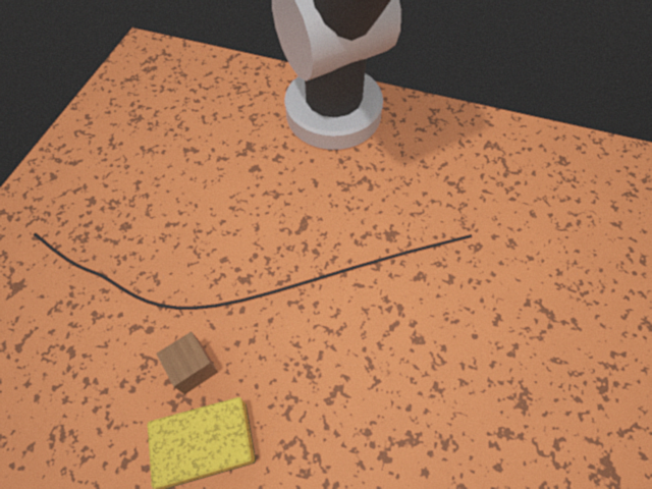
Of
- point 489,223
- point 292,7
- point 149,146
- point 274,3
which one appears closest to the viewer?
point 292,7

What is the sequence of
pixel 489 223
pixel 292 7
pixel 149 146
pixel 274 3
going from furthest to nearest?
pixel 149 146 → pixel 489 223 → pixel 274 3 → pixel 292 7

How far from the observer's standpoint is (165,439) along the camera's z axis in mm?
420

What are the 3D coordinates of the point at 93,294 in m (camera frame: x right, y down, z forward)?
(-0.269, 0.058, 0.526)

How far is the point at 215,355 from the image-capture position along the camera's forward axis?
1.614 feet

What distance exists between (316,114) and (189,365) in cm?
36.0

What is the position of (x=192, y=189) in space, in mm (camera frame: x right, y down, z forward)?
(-176, -72, 598)

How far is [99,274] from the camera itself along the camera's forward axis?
53.4 cm

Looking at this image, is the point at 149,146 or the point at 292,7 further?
the point at 149,146

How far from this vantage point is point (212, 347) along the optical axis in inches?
19.52

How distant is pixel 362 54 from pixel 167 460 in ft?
1.540

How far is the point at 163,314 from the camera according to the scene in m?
0.515

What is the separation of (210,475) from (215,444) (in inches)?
1.35

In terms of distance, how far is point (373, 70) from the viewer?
5.383ft

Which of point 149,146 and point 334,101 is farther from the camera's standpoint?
point 149,146

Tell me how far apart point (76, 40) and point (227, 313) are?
5.578ft

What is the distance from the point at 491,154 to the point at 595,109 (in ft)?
3.919

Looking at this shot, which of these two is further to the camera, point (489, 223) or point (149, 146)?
point (149, 146)

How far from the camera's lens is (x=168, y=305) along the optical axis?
516 millimetres

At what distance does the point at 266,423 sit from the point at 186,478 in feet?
0.287

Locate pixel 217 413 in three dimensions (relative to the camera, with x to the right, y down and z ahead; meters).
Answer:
(-0.103, 0.160, 0.431)

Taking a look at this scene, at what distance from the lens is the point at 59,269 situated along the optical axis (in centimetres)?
54.2

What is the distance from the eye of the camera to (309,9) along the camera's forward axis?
0.470m
